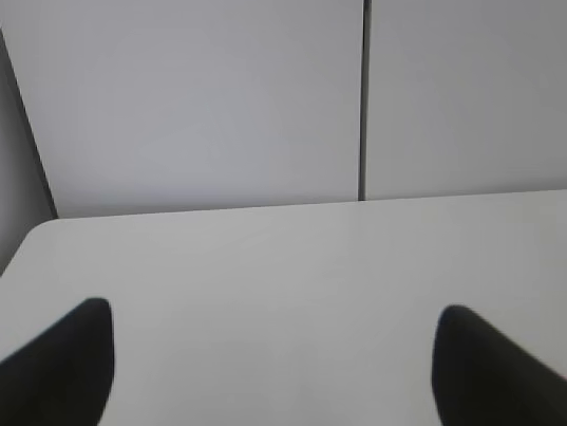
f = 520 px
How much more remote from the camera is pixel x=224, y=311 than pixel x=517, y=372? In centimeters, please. 40.6 cm
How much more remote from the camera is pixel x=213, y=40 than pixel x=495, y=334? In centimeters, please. 46.7 cm
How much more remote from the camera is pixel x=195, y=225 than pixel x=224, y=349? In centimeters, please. 16.7 cm
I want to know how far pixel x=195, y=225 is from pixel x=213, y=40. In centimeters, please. 21.6 cm
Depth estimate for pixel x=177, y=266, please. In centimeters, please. 55.8 cm
